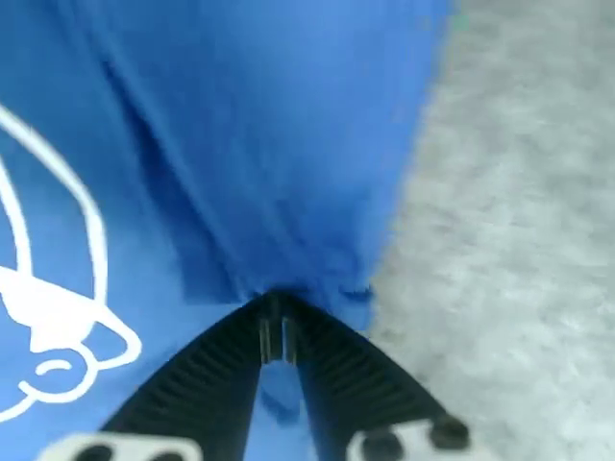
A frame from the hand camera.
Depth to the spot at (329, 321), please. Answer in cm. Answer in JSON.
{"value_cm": 11.9}

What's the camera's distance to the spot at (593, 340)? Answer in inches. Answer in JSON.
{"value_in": 6.4}

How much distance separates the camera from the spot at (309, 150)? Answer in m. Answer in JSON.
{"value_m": 0.118}

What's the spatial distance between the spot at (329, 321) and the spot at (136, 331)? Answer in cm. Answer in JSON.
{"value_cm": 6.1}

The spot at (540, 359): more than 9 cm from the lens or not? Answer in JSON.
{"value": true}

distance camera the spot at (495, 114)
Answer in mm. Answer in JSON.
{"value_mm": 121}

